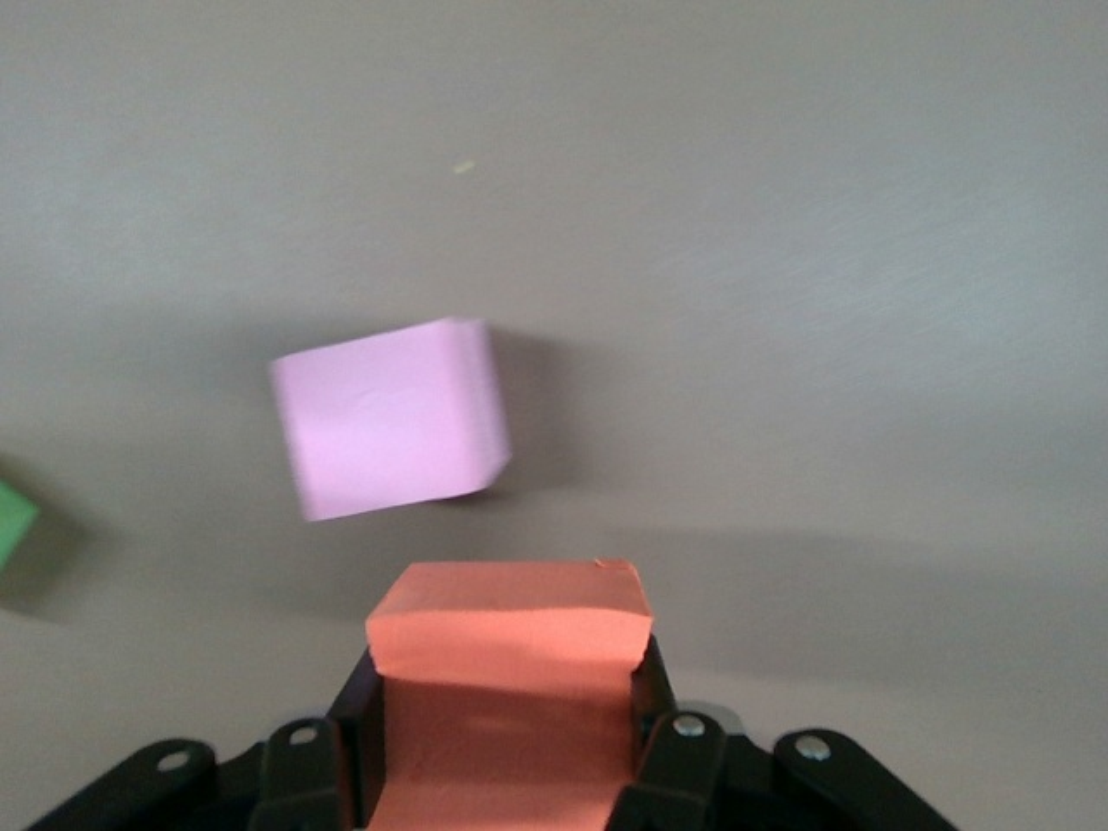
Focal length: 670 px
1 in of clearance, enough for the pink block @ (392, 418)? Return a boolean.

false

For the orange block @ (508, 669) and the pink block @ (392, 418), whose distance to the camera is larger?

the pink block

